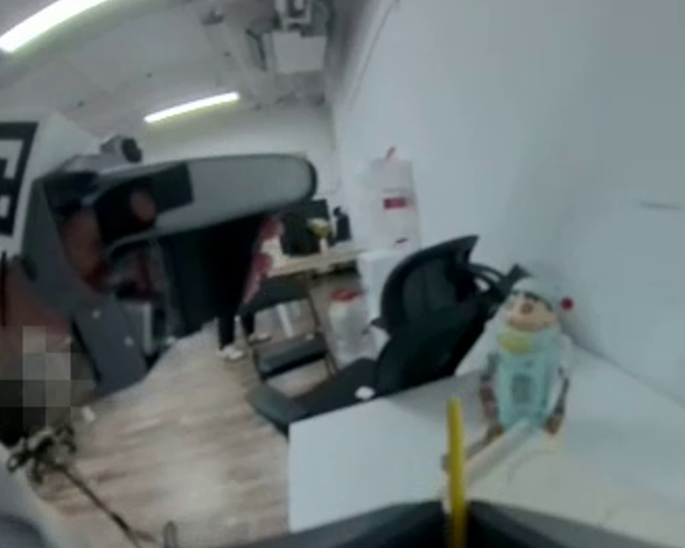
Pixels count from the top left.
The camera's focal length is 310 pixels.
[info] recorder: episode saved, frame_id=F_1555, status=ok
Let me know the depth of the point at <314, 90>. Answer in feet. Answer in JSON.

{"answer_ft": 16.2}

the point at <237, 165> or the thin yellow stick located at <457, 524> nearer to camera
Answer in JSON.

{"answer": "thin yellow stick located at <457, 524>"}

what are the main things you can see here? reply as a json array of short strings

["black office chair", "white table", "figurine in light blue", "yellow stick", "ceiling lights", "white wall", "wood-look floor", "grey and black gripper-like device"]

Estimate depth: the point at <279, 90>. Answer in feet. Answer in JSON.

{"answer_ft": 15.4}

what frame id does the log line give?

the frame id in the log is F_1555.

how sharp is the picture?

pretty blurry and soft

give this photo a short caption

wide-angle view of a cluttered office workspace

